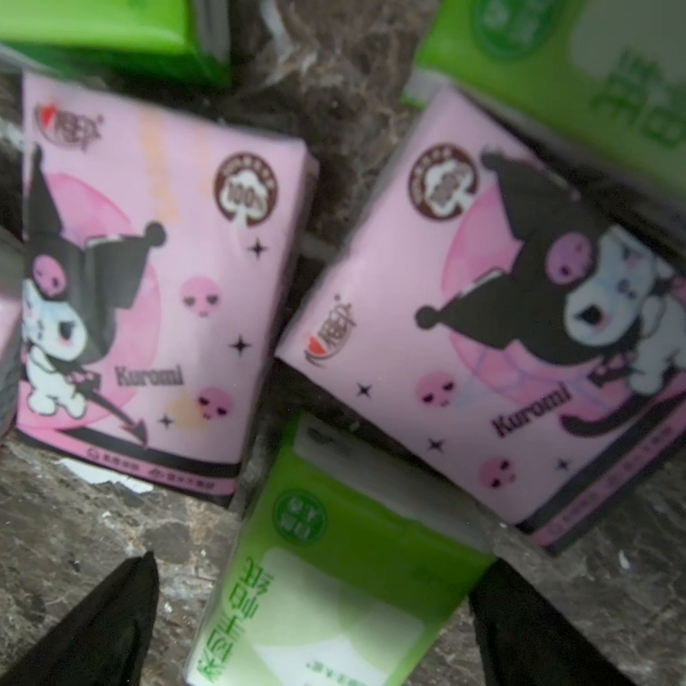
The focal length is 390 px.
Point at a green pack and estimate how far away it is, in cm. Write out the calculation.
Position in the image: (329, 593)
Edges: (236, 542), (437, 637)
Apparent size = √((437 − 236)² + (637 − 542)²) = 222 px
True size ≈ 5.0 cm
Depth = focal length × true size ÷ apparent size = 390 × 5.0 ÷ 222 = 8.8 cm
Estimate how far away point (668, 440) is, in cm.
7.0
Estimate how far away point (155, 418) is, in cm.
8.0
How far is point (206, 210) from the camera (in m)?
0.066
